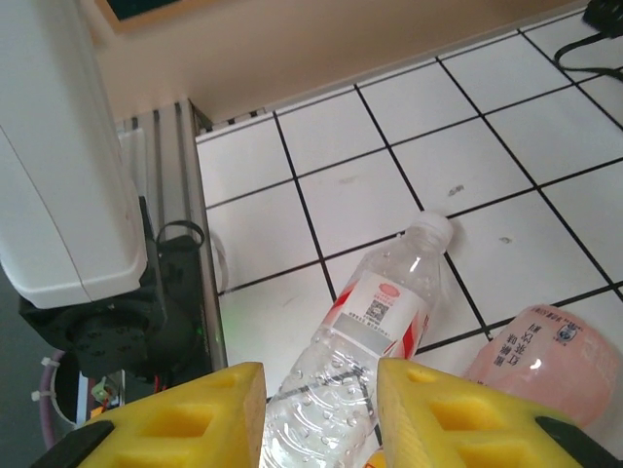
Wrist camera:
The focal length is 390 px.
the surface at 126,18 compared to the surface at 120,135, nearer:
The surface at 126,18
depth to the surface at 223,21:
0.425m
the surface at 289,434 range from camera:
0.227m
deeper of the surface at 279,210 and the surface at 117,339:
The surface at 279,210
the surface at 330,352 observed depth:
0.239m
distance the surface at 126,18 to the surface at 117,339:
0.354m
